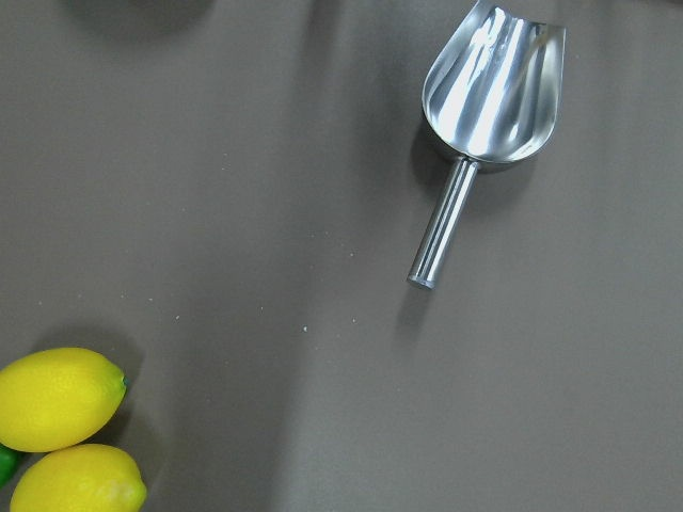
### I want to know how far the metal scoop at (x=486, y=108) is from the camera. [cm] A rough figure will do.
37 cm.

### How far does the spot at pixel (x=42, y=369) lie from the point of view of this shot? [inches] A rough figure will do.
13 in.

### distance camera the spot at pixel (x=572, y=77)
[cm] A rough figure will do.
39 cm.

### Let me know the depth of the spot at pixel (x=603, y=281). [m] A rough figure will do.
0.37 m.

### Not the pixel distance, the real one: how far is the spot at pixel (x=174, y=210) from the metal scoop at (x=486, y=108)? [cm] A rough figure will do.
25 cm.

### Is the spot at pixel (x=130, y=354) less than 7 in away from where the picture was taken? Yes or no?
No.

